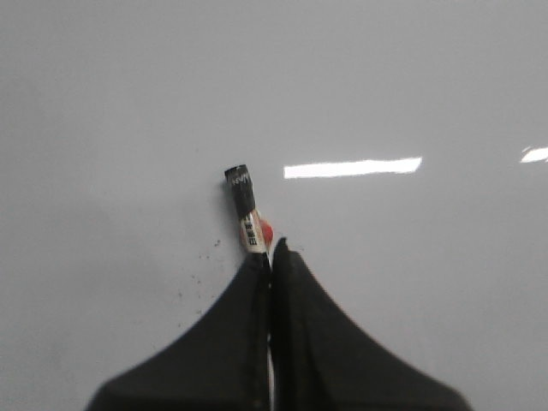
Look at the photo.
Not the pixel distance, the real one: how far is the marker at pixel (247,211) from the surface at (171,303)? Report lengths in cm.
11.5 centimeters
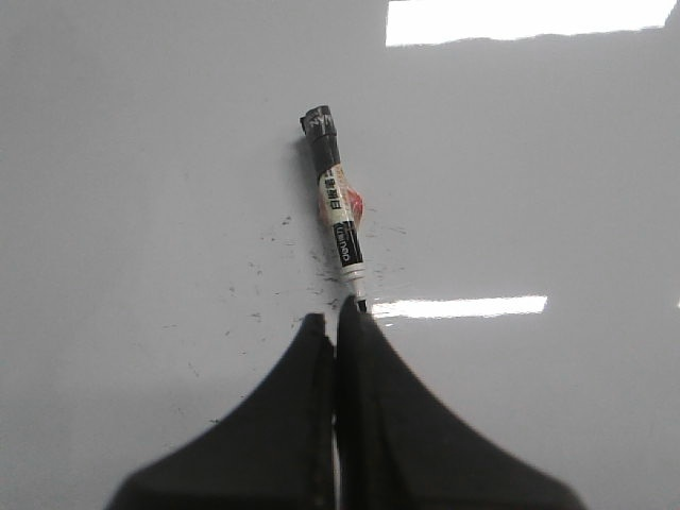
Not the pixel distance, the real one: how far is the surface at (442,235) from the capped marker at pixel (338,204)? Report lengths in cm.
7.7 centimeters
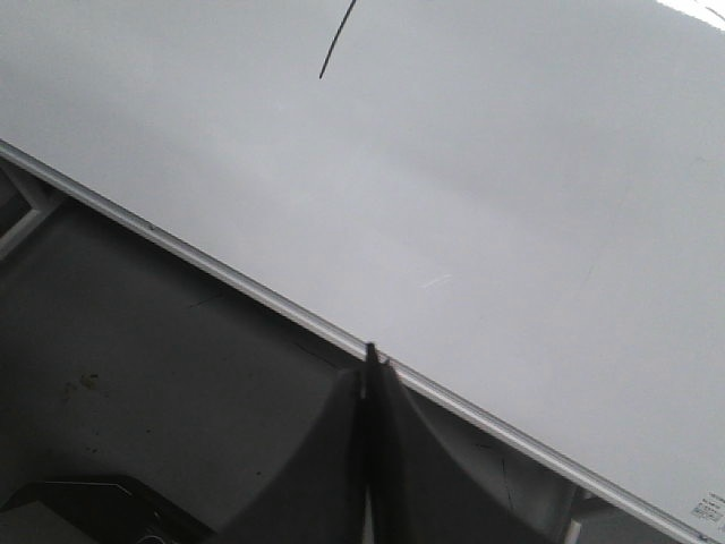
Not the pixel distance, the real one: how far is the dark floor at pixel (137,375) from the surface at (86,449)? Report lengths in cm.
16.4 centimeters
